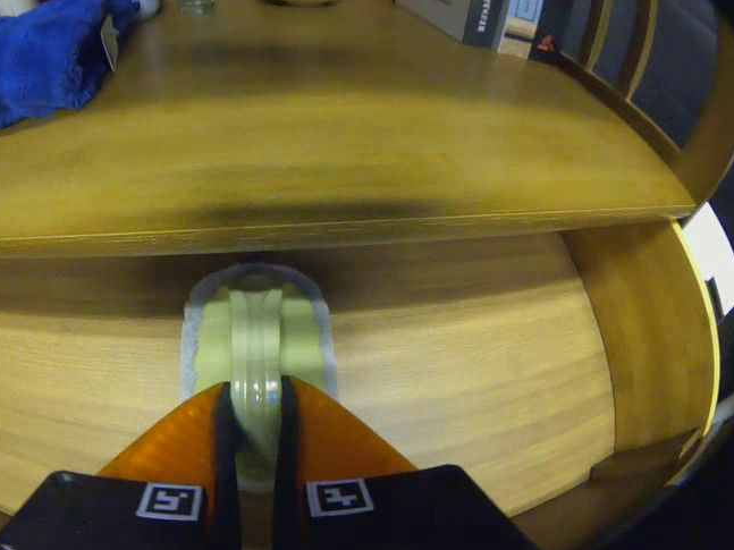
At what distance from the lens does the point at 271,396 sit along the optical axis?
125 mm

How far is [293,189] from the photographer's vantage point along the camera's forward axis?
0.121 meters

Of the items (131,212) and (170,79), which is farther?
(170,79)

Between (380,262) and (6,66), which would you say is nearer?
(6,66)

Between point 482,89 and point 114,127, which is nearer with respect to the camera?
point 114,127

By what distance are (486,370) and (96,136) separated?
0.258 m

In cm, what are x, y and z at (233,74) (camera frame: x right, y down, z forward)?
(-6.5, -12.5, 16.3)

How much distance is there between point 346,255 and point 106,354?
6.42 inches

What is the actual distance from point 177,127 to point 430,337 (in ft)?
0.616

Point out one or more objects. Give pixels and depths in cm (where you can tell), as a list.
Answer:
- drawer handle (255, 346)
- tabletop (313, 146): 13.5 cm

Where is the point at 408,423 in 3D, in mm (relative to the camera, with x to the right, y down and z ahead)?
(29, 94, 194)

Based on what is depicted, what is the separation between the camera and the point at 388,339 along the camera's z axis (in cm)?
21.5

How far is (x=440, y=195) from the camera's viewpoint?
0.131 meters

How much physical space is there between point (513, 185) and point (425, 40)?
0.188 metres

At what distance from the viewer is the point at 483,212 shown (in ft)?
0.429

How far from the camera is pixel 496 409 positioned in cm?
20.8

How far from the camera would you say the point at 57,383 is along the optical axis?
0.500ft

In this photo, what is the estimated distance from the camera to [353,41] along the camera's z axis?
21.3 cm
